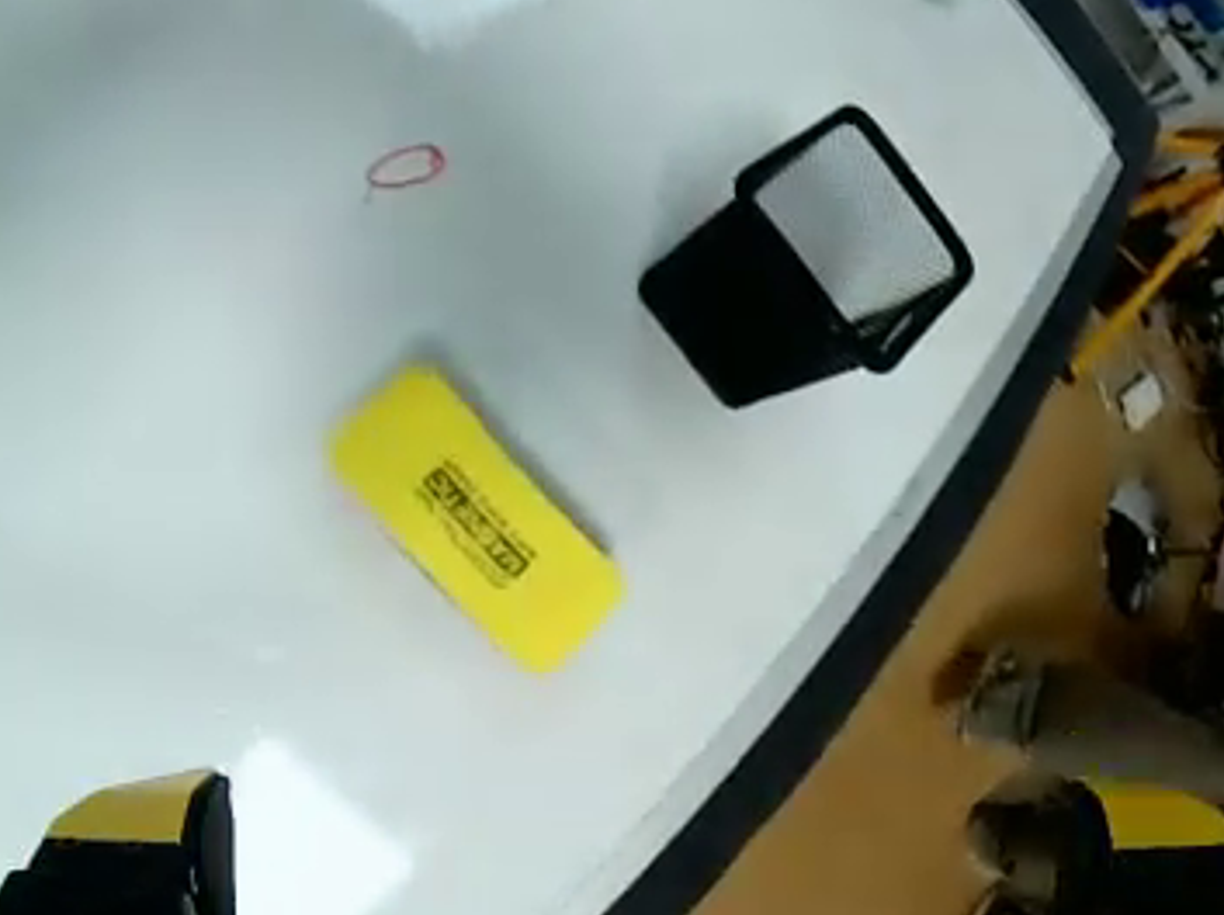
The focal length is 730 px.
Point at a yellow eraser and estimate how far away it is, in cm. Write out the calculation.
Position in the image: (414, 455)
Edges: (368, 402), (582, 638)
Apparent size = √((582 - 368)² + (638 - 402)²) = 319 px
Physical size ≈ 11.0 cm
Depth = focal length · physical size / apparent size = 730 · 11.0 / 319 = 25.2 cm
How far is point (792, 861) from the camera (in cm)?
117.9
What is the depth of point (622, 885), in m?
0.27
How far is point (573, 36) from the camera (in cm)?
30.4
